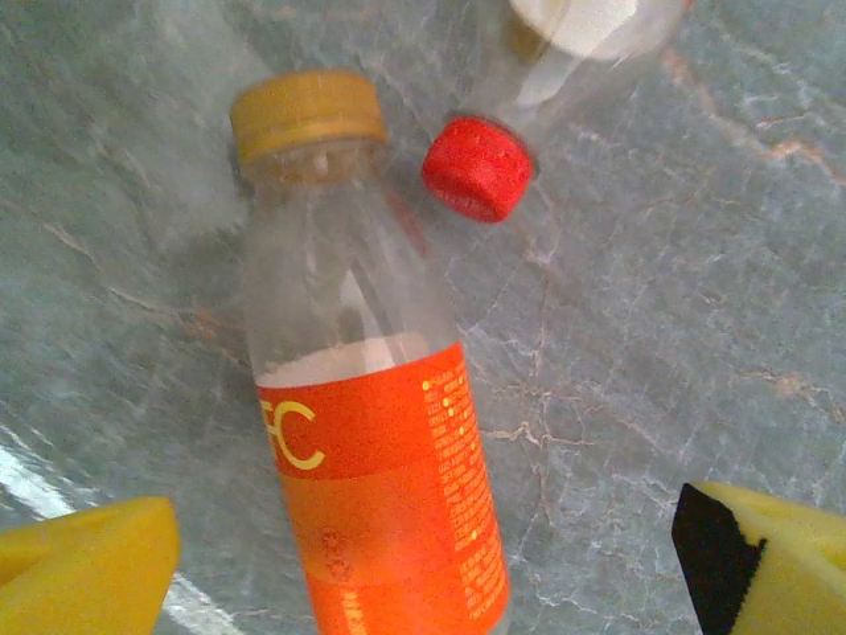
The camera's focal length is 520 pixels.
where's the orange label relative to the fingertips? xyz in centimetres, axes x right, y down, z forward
(-1.0, -0.1, 2.8)
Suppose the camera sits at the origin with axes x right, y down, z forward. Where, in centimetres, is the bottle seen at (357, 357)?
(-1.4, 0.9, 12.2)
